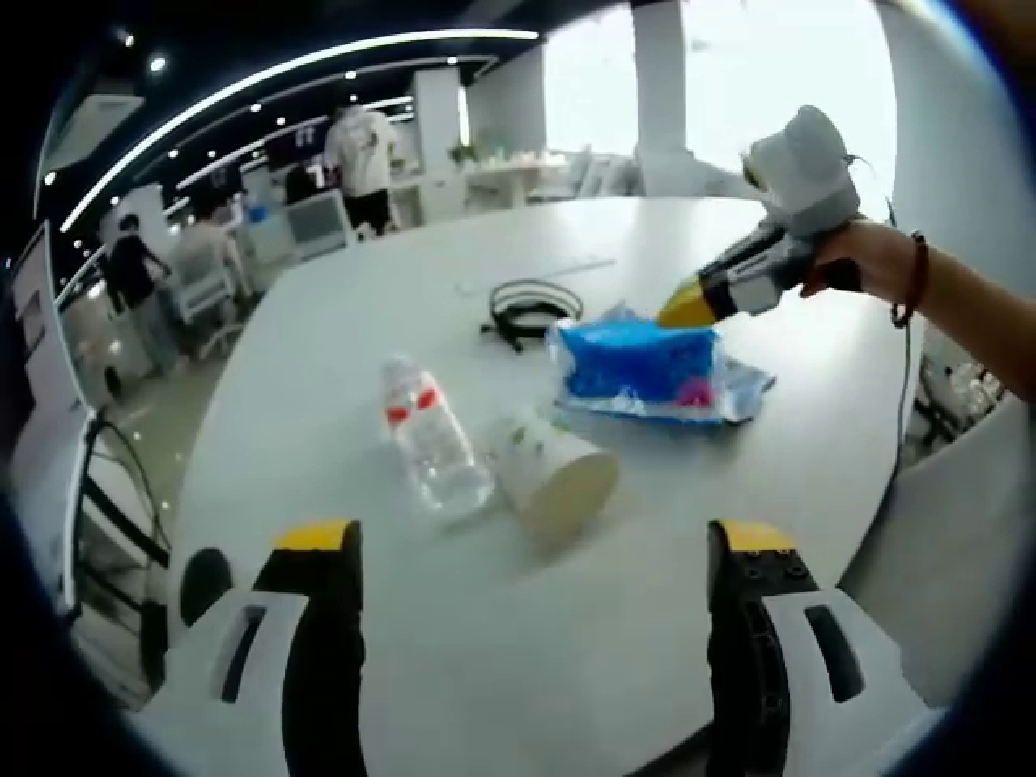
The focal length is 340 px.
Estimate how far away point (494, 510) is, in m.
0.231
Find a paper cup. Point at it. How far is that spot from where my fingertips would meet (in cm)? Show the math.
Where the fingertips would meet: pixel (524, 512), depth ≈ 12.4 cm
Paper cup: pixel (559, 478), depth ≈ 18.5 cm
Forward = object depth - fingertip depth = 18.5 - 12.4 = 6.1 cm
Right of the fingertips ≈ 1.8 cm
Down from the fingertips ≈ 0.4 cm
Distance = sqrt(forward^2 + right^2 + down^2) = sqrt(6.1^2 + 1.8^2 + 0.4^2) = 6.4 cm
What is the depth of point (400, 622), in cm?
16.4
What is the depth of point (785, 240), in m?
0.167
